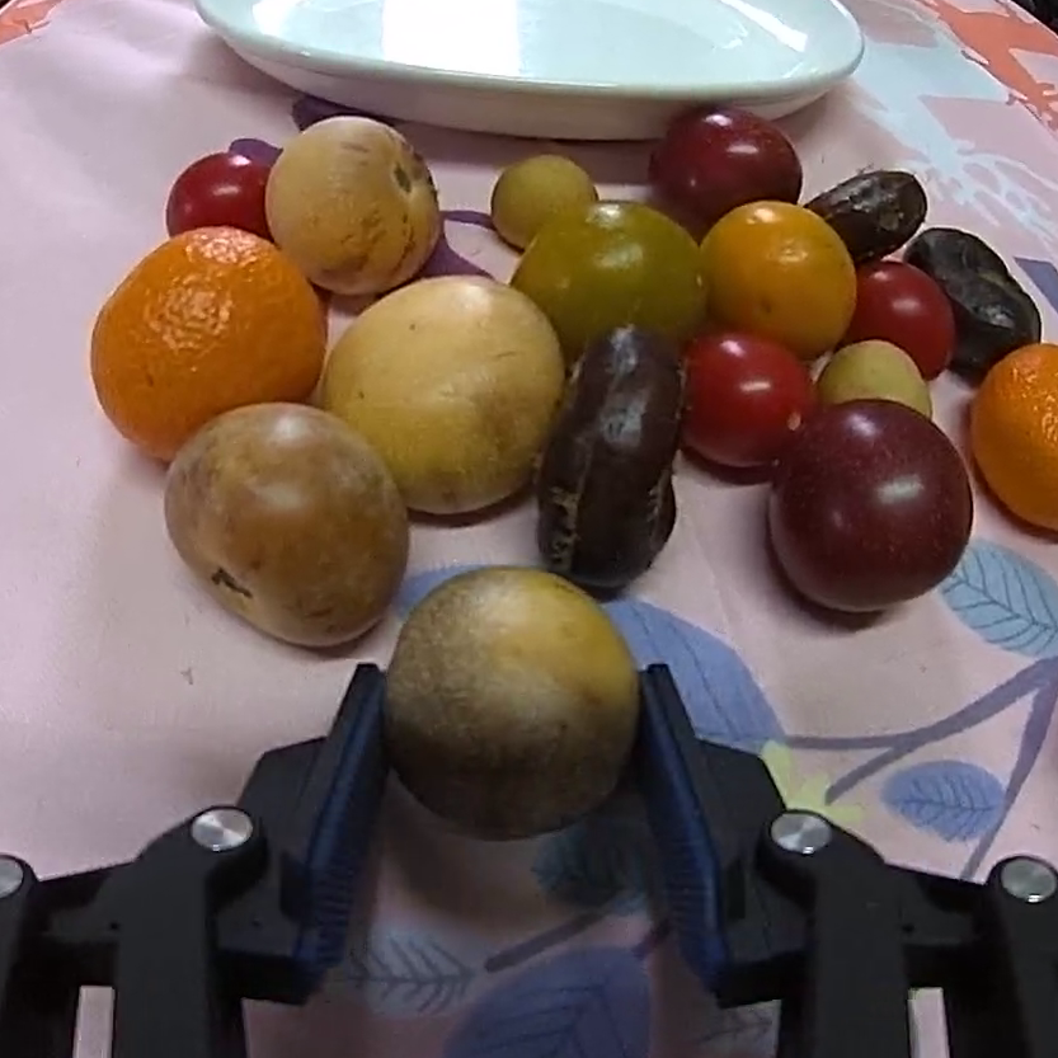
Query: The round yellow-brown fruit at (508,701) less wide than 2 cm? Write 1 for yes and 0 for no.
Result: 0
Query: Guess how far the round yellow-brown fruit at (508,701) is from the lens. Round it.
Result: 10 cm
